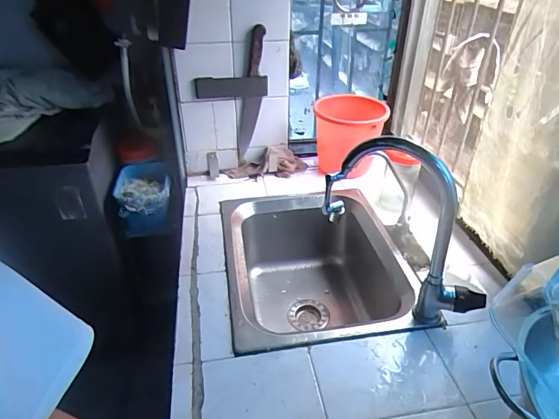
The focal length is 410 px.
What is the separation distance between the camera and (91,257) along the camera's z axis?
1.22 meters

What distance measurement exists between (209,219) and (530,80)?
0.73 m

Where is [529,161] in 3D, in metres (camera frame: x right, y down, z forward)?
(0.442, -0.086, 0.722)

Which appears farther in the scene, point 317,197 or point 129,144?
point 129,144

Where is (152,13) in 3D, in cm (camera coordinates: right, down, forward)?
(-30.9, -47.6, 99.0)

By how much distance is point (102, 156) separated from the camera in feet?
3.75

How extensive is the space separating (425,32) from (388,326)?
0.87 metres

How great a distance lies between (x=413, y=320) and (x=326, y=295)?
352 mm

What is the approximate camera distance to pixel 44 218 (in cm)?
113.6

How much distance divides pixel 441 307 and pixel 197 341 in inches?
17.43

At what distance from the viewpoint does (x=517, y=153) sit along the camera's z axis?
2.451ft

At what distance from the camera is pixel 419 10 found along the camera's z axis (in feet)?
3.89

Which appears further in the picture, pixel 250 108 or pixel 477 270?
pixel 250 108

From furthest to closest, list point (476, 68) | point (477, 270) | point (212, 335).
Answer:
point (476, 68) → point (477, 270) → point (212, 335)

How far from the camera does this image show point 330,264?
116.8cm

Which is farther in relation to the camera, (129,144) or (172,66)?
(129,144)

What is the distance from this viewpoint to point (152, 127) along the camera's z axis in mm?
1362

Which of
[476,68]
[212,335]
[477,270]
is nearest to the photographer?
[212,335]

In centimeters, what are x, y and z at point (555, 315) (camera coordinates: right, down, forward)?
(27.0, 10.4, 40.0)

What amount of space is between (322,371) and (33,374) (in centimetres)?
46.8

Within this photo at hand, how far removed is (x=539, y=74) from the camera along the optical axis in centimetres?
65.3

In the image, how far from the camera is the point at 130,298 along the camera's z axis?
130.9cm

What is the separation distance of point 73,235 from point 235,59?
675 millimetres
